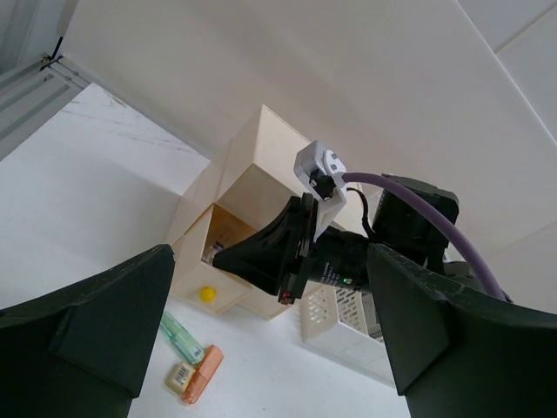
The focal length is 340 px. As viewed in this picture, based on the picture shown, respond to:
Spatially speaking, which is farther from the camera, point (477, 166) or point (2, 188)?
point (477, 166)

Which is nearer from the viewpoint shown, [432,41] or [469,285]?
[469,285]

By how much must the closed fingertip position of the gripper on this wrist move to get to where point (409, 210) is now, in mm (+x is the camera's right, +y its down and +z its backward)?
(119, -19, -150)

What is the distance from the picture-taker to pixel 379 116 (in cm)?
72.8

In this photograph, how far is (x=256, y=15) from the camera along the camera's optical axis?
60.6cm

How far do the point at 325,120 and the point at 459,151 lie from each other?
1.058 ft

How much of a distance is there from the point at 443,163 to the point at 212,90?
551 millimetres

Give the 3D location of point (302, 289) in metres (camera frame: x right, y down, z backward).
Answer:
(0.021, 0.074, -0.336)

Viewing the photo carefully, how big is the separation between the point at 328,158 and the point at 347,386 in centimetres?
52.3

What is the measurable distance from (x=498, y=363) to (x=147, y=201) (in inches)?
22.81

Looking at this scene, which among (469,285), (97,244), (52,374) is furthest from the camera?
(97,244)

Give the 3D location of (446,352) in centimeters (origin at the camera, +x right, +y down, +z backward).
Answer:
(3.8, 3.1, -7.7)

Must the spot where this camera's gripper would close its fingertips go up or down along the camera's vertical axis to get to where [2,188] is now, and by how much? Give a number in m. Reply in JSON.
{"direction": "up", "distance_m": 0.048}

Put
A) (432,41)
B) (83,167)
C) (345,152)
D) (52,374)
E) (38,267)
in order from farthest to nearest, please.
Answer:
(345,152) > (432,41) > (83,167) > (38,267) > (52,374)

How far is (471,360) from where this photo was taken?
6.7cm

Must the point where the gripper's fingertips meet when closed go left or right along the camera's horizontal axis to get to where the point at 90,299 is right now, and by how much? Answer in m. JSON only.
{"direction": "left", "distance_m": 0.043}

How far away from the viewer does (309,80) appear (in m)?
0.682

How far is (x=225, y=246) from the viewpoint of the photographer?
48.7 cm

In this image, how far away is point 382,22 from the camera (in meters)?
0.611

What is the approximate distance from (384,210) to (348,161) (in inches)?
19.86

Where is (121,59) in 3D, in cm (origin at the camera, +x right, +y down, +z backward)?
(-31.2, -30.2, -66.0)

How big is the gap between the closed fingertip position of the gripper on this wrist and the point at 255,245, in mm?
203

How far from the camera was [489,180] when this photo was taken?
0.830 m

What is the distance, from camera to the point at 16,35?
25.89 inches

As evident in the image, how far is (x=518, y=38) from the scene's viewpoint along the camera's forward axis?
638 mm

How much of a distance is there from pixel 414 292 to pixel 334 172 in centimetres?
20.2

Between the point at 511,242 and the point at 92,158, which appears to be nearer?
the point at 92,158
